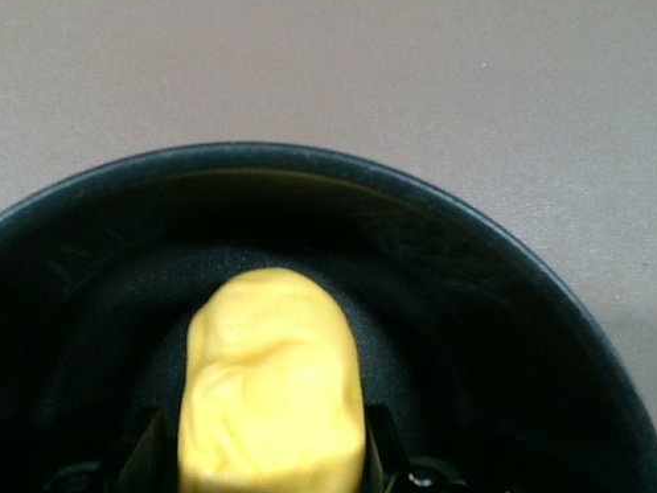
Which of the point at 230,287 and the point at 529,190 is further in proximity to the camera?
the point at 529,190

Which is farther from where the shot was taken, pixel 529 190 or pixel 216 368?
pixel 529 190

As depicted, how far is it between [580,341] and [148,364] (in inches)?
5.35

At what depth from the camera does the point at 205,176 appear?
99 millimetres

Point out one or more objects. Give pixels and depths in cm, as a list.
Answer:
- lumpy yellow-orange potato [271, 418]: 12.7 cm

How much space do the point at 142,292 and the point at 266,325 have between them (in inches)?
2.39

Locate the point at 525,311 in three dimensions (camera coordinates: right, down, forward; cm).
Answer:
(4.3, 1.4, 11.6)

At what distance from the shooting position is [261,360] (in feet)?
0.43

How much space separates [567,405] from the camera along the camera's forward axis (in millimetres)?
120

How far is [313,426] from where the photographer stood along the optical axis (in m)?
0.13

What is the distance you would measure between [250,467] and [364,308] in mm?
72

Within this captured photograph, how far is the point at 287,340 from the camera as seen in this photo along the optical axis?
13.4 centimetres

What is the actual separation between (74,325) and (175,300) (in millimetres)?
34

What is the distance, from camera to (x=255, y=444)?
12.5cm

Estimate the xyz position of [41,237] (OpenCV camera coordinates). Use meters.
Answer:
(-0.061, -0.002, 0.105)

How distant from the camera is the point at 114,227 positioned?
126 mm

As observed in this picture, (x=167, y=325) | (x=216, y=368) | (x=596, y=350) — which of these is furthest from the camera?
(x=167, y=325)

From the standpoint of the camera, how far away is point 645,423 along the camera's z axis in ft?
0.34
